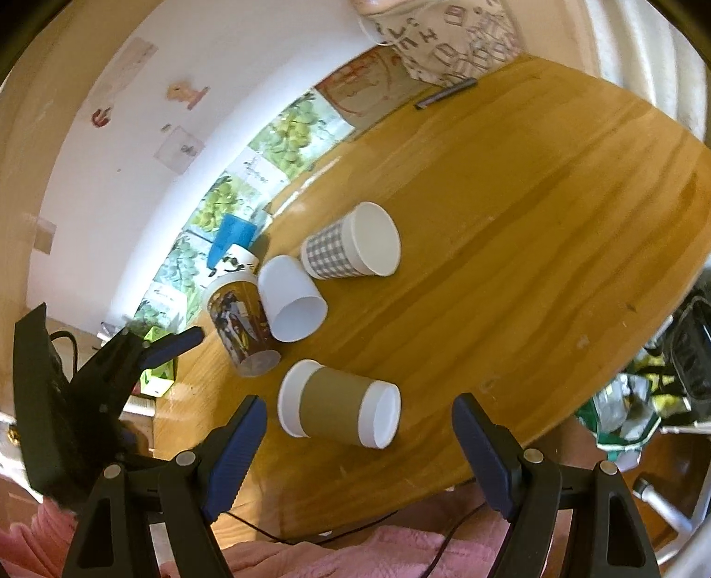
- Locate a plain white cup and estimate the distance from the camera (inches). (Use "None" if it's out of view.)
- [290, 306], 10.9 inches
- Point to a blue cup. (Use "None" if it's out of view.)
- [229, 237]
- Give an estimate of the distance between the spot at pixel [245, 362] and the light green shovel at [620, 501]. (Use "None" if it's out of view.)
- None
- How far from the camera would you say the patterned mug at [237, 264] is? (Use "None" if it's out of view.)
- Approximately 15.7 inches.
- Depth of the wooden table at [518, 234] from the viewer? (Use "None" if it's out of view.)
- 8.8 inches or so.
